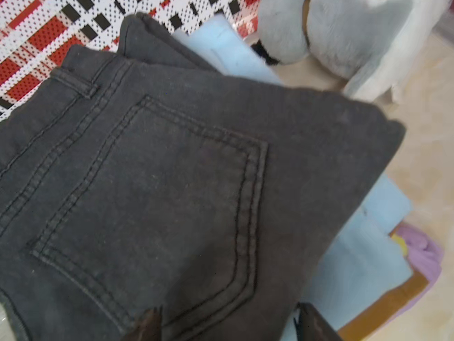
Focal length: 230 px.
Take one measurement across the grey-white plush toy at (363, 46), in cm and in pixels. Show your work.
Actual size ≈ 19.6 cm
Edges: (264, 46), (421, 46)
Size in pixels = 421 - 264 = 157 px
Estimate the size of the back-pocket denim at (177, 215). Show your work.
Actual size ≈ 10.9 cm
Edges: (110, 317), (233, 132)
Size in pixels = √((233 - 110)² + (317 - 132)²) = 222 px
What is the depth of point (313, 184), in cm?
9.5
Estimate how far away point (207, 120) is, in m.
0.132
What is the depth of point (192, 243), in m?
0.111
